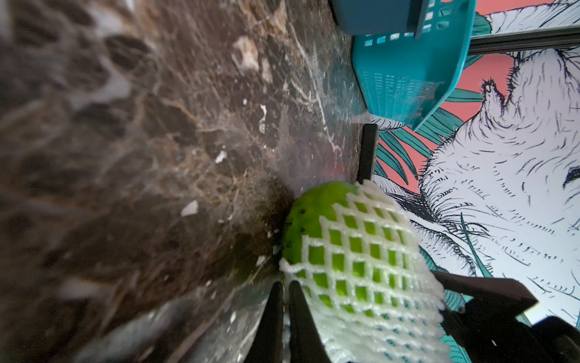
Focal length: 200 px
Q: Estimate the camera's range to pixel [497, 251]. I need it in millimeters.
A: 535 millimeters
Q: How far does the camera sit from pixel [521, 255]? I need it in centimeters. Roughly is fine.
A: 52 centimeters
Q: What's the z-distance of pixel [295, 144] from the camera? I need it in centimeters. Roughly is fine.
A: 13 centimeters
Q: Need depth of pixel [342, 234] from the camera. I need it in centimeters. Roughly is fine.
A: 10 centimeters
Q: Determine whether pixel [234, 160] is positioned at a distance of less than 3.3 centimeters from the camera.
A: no
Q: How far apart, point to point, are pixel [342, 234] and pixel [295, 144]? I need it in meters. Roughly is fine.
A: 0.06 meters
